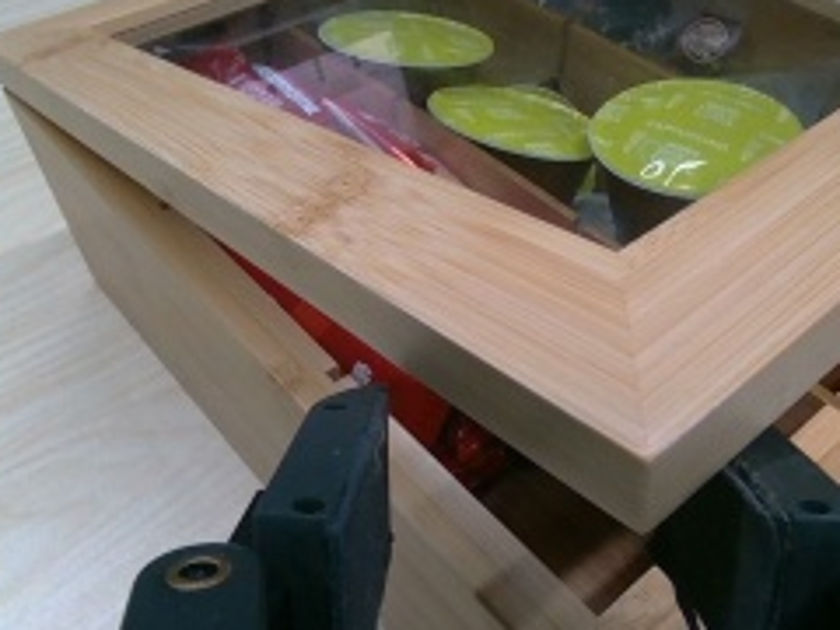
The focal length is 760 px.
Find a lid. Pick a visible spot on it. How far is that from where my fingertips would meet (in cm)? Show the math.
Where the fingertips would meet: pixel (530, 463), depth ≈ 11.4 cm
Lid: pixel (397, 36), depth ≈ 22.7 cm
Ahead = object depth − fingertip depth = 22.7 − 11.4 = 11.3 cm
Right of the fingertips ≈ -3.0 cm
Down from the fingertips ≈ -12.0 cm
Straight-line distance = √(ahead² + right² + down²) = √(11.3² + (-3.0)² + (-12.0)²) = 16.8 cm
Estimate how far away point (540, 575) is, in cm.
12.4
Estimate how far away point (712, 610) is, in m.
0.087
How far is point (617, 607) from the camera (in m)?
0.121
